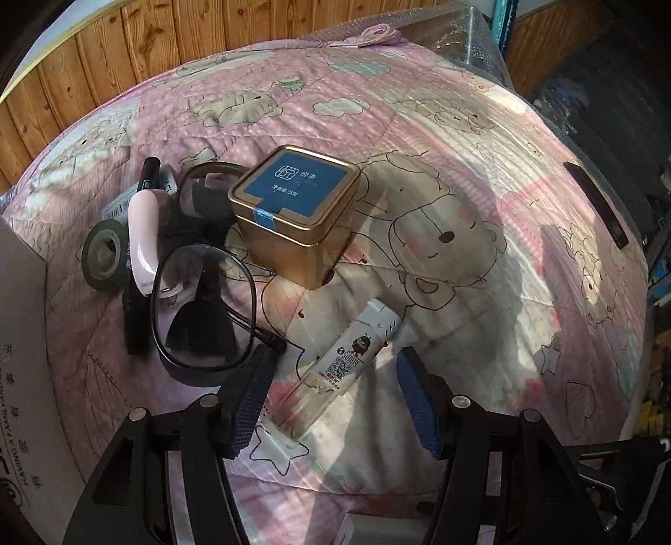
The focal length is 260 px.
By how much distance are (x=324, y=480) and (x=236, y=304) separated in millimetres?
99

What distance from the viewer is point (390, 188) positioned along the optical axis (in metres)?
0.18

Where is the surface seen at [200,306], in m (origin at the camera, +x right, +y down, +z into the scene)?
(-0.070, 0.012, 0.120)

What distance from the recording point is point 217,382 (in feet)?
0.35

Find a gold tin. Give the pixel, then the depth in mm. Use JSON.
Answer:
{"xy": [298, 214], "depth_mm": 98}

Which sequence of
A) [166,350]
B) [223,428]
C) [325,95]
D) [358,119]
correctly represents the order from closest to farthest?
1. [223,428]
2. [166,350]
3. [358,119]
4. [325,95]

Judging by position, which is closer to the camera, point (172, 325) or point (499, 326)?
point (172, 325)

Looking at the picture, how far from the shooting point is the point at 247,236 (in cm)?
12.0

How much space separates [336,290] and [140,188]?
148 millimetres

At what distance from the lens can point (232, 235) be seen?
5.82 inches

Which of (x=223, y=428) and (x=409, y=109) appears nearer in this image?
(x=223, y=428)

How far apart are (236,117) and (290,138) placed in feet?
0.26

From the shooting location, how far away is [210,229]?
5.06 inches

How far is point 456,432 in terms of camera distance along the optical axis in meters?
0.06

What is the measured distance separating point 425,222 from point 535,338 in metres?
0.11

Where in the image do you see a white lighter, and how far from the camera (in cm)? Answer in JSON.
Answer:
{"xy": [348, 356], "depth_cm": 11.5}

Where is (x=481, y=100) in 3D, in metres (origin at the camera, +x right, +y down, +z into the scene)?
(0.264, -0.332, 0.321)

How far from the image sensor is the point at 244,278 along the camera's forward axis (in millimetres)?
136

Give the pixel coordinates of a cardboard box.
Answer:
(25, 377)

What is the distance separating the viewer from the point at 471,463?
0.157 ft

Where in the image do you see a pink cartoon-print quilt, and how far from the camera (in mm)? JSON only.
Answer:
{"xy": [440, 138], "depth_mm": 222}

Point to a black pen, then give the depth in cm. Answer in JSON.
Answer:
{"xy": [134, 310], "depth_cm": 11.0}
